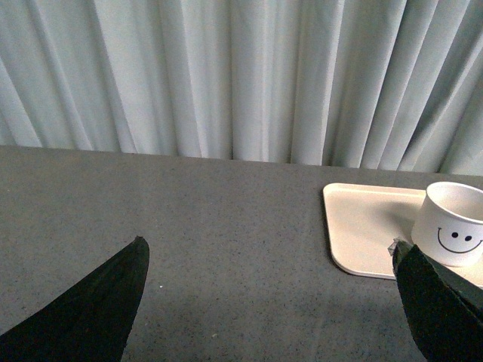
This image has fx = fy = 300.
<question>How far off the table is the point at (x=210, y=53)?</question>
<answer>0.226 meters</answer>
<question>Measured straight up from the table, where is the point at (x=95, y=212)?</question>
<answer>0.000 meters</answer>
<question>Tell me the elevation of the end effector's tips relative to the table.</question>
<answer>0.231 meters</answer>
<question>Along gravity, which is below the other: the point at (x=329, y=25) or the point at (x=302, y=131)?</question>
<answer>The point at (x=302, y=131)</answer>
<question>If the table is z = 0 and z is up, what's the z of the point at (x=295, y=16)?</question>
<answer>0.293 meters</answer>
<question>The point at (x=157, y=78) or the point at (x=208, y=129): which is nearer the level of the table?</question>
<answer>The point at (x=208, y=129)</answer>
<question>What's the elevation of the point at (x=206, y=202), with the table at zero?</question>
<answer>0.000 meters</answer>
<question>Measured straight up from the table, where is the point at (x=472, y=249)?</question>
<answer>0.043 meters</answer>
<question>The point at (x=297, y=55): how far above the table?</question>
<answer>0.227 meters</answer>
